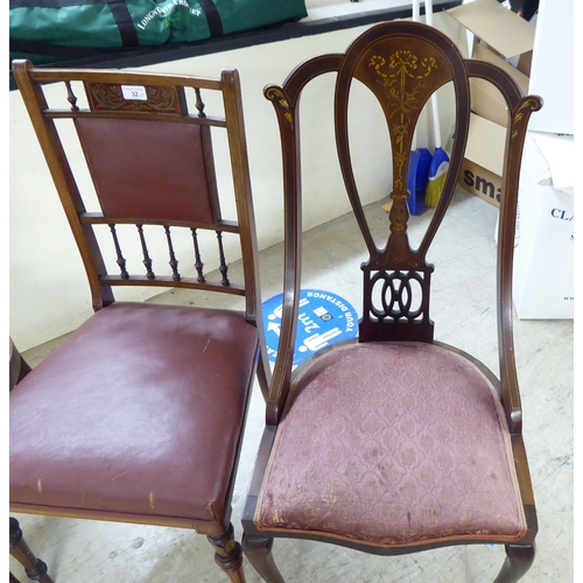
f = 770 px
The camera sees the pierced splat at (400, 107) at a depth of 1.29 meters.
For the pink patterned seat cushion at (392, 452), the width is 0.39 meters.
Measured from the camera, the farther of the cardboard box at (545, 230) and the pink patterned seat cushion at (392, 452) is the cardboard box.
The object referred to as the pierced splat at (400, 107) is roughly 0.52 meters long.
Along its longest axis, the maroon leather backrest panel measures 0.28 meters.
